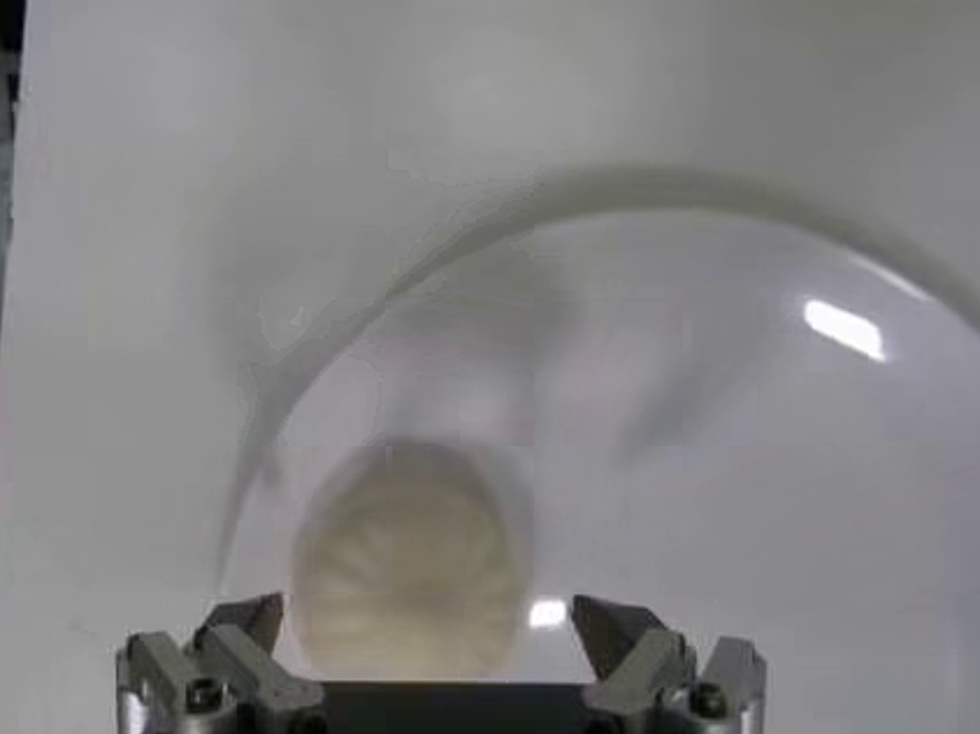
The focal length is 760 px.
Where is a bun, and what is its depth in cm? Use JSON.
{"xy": [398, 565], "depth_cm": 29.0}
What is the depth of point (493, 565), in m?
0.29
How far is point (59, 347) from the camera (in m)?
0.30
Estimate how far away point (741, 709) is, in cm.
14.9
